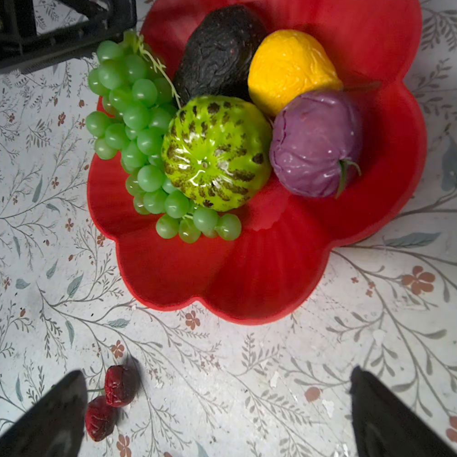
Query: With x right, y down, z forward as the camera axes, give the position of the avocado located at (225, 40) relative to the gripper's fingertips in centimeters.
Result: (0.4, -16.0, 11.3)
